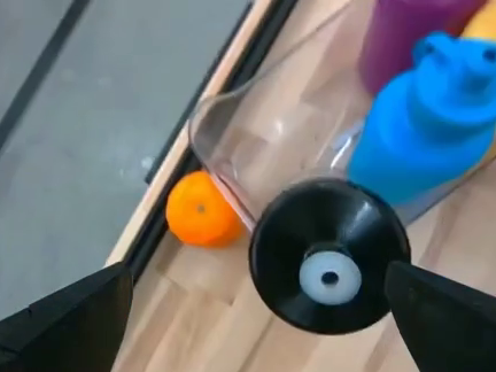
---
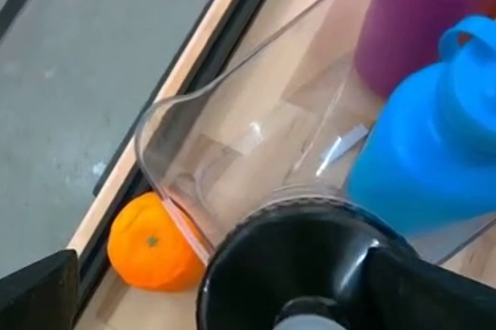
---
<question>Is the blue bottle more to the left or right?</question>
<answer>right</answer>
